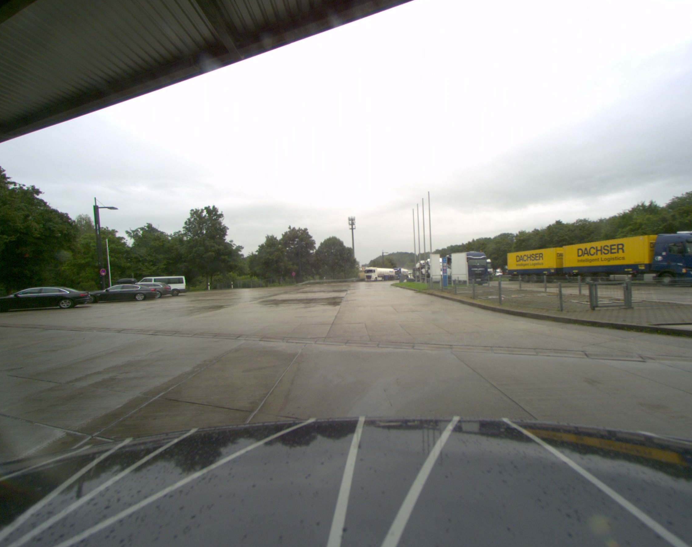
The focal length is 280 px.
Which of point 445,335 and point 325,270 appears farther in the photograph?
point 325,270

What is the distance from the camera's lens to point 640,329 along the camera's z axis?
6267 mm

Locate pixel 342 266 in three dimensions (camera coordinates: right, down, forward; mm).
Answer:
(-504, -1675, 64815)

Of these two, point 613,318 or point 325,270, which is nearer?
point 613,318

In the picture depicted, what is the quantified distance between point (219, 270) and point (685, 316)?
53.9m

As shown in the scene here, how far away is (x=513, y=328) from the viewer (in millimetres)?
7622

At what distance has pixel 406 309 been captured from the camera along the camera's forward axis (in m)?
12.5

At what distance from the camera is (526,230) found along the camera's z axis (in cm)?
5610

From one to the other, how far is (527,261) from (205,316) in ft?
116

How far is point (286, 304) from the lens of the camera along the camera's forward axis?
55.3 ft

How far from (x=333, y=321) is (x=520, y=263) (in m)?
33.5

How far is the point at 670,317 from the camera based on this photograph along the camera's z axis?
7.37 metres

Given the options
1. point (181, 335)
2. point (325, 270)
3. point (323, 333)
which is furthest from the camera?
point (325, 270)

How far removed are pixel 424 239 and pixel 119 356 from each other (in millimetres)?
28585

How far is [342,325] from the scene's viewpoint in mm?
9190

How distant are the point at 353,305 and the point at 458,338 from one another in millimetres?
8775

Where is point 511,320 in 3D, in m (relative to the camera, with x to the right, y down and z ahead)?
(5.60, 1.59, 9.07)

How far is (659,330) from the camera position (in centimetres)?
589

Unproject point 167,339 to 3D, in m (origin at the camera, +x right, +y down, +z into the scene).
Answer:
(-5.03, 1.87, 8.23)

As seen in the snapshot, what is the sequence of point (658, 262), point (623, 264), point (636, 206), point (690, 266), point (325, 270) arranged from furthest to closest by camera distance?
point (325, 270) → point (636, 206) → point (623, 264) → point (658, 262) → point (690, 266)

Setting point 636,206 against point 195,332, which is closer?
point 195,332

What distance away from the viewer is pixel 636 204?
38067mm

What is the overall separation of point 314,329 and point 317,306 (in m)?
6.03
